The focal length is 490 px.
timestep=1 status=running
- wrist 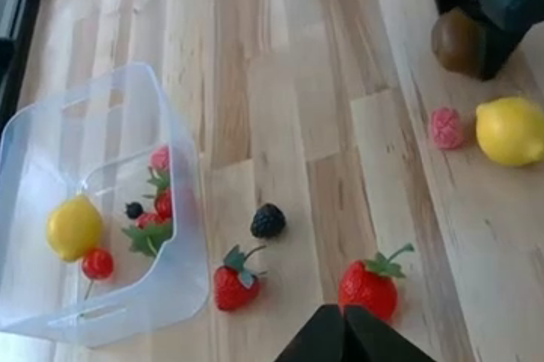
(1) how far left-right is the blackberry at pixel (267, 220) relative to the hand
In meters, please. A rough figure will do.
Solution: 0.04m left
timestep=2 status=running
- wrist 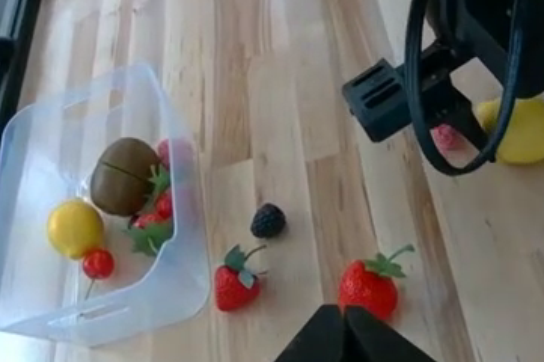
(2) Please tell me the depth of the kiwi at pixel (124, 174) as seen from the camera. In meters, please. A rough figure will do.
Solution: about 0.38m
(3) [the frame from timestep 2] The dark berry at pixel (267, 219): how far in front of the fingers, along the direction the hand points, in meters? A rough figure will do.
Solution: about 0.24m
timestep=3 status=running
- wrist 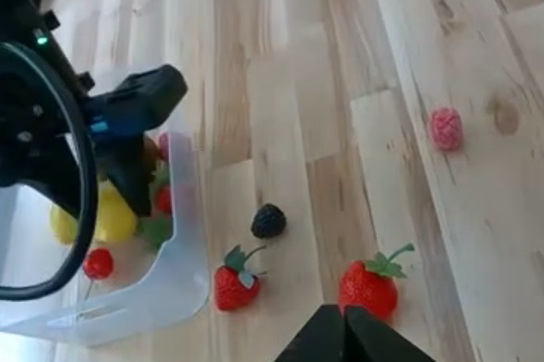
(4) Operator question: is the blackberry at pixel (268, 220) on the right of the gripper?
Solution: no
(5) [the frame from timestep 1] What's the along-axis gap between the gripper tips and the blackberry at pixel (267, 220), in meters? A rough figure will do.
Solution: about 0.24m
